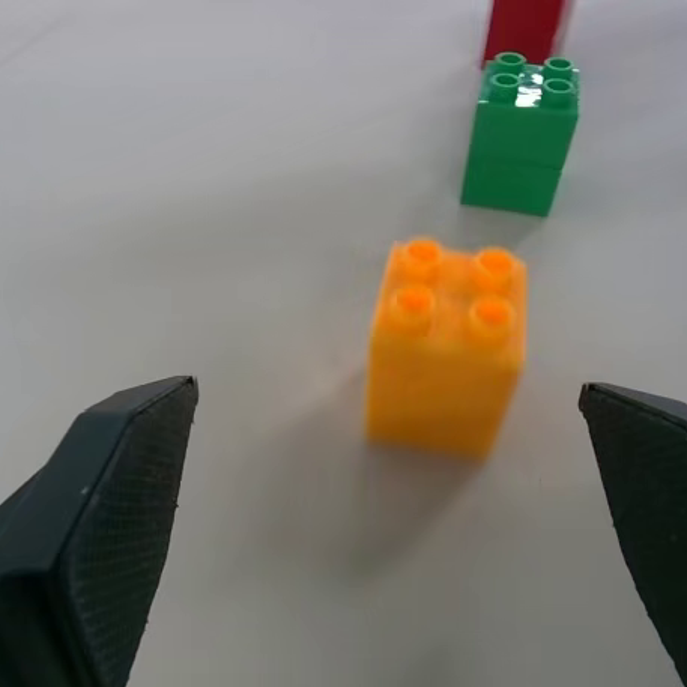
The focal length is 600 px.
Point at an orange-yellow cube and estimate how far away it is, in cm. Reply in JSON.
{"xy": [447, 346], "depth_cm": 13.1}
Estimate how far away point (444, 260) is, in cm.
14.6
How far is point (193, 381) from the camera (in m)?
0.10
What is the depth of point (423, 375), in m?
0.14
